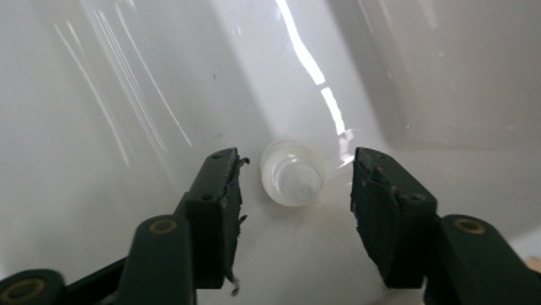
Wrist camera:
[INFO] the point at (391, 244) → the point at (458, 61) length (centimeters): 17.3
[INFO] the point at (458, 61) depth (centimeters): 20.0
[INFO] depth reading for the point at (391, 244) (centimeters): 7.6
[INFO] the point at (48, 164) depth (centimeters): 19.7
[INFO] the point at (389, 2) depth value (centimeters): 19.5
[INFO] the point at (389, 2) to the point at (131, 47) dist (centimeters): 16.1
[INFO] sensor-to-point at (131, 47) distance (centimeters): 19.4
